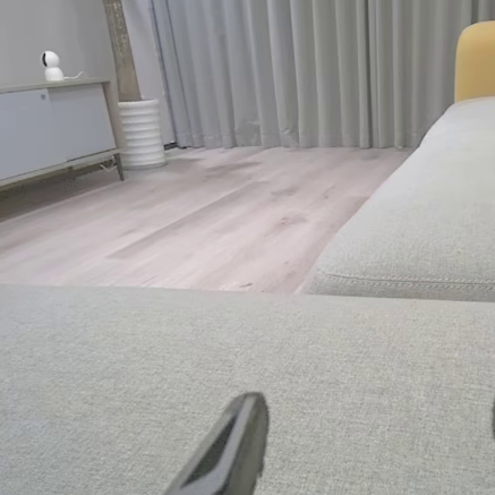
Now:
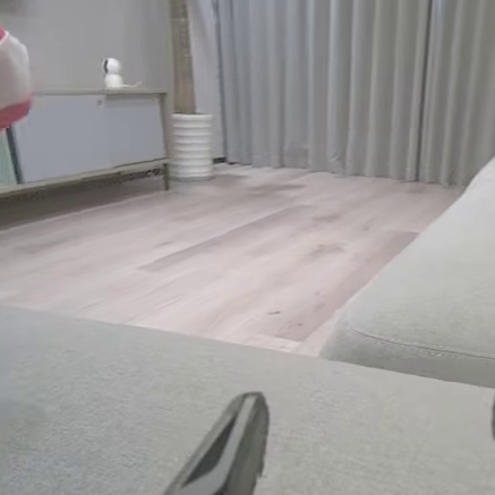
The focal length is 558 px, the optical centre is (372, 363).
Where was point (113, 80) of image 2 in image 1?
[54, 74]
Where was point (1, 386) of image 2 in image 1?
[22, 336]
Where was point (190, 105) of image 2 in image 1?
[135, 92]
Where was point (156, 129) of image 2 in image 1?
[103, 119]
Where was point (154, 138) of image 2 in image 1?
[102, 129]
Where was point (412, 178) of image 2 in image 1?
[367, 144]
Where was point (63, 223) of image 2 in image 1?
[23, 223]
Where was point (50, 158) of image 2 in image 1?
[0, 159]
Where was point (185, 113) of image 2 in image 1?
[130, 101]
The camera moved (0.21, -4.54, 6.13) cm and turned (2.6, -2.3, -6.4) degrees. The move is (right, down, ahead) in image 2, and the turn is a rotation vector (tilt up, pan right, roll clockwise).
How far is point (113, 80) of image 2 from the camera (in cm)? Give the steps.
Same point in image 1: (54, 74)
Lens distortion: too large to triangulate
Depth ≈ 264.8 cm
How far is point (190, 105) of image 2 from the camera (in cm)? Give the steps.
Same point in image 1: (135, 92)
Lens distortion: small
Without the rotation = (135, 92) rotated by (-2.6, 2.3, 6.4) degrees = (195, 104)
Parallax in x = 195 - 190 = 5 px, too small to triangulate
Depth ≈ 324.7 cm
